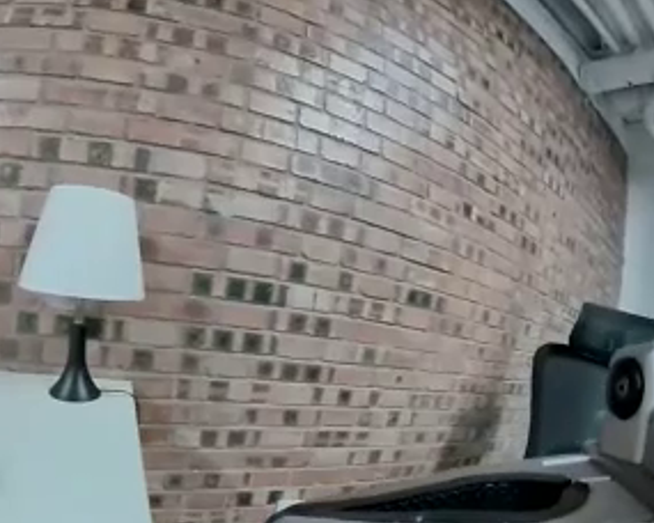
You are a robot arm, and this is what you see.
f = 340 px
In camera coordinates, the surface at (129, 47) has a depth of 656 mm.
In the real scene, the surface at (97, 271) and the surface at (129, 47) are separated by 542 mm, point to point.
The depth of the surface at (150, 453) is 638 mm.
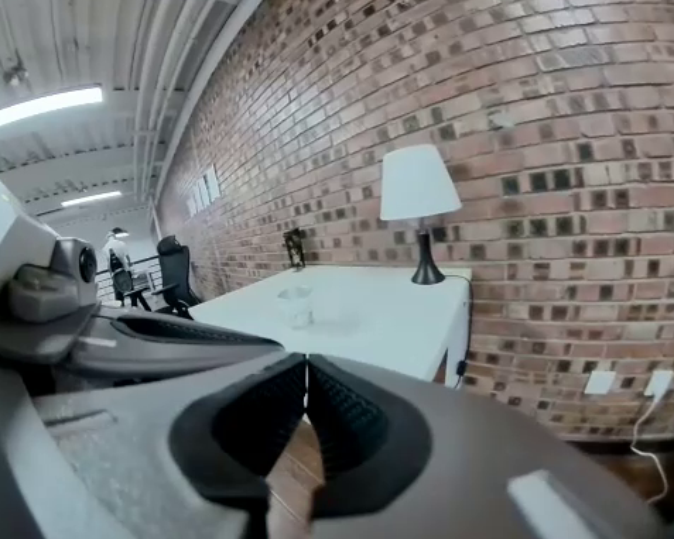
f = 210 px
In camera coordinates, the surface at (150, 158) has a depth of 2560 mm.
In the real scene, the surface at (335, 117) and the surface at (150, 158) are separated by 3915 mm, point to point.
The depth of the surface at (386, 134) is 648 mm.
